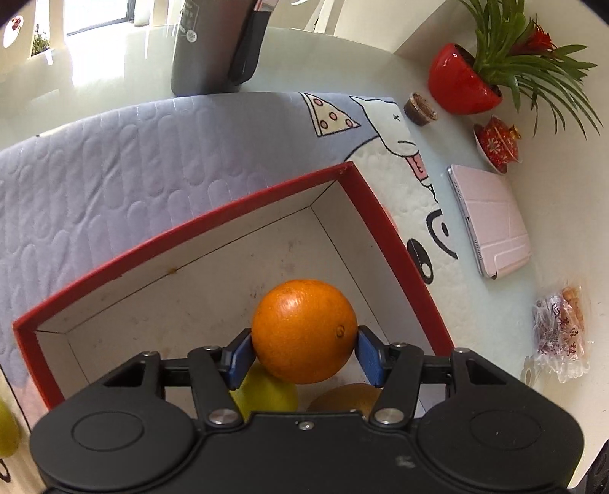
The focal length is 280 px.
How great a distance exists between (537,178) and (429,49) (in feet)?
1.138

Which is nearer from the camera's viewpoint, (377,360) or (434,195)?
(377,360)

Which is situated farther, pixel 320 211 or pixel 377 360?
pixel 320 211

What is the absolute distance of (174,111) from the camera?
0.184 m

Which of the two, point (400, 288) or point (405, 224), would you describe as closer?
point (400, 288)

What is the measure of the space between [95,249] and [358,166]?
235 mm

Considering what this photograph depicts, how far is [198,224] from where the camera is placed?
0.422ft

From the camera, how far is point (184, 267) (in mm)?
175

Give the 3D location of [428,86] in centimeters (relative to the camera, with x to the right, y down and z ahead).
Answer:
(24.4, -35.7, 44.0)

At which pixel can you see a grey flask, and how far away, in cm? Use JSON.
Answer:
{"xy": [213, 46], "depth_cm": 16.8}

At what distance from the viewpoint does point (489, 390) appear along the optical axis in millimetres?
62

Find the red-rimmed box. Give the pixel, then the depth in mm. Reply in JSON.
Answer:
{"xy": [190, 232], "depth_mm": 131}

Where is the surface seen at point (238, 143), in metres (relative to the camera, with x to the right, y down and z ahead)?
(-0.053, -0.098, 0.207)

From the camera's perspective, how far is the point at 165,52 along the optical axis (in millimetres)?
232

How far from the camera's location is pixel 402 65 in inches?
16.91

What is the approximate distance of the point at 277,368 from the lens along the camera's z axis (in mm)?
125

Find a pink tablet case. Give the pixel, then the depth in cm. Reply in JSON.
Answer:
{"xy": [491, 217], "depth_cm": 38.4}

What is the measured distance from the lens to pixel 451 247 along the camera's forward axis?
28.3 cm

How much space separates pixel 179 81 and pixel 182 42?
0.047 m

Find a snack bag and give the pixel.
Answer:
(563, 334)

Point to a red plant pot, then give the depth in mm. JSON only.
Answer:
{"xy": [461, 84], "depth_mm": 371}

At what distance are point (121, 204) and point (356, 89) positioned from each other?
0.333m
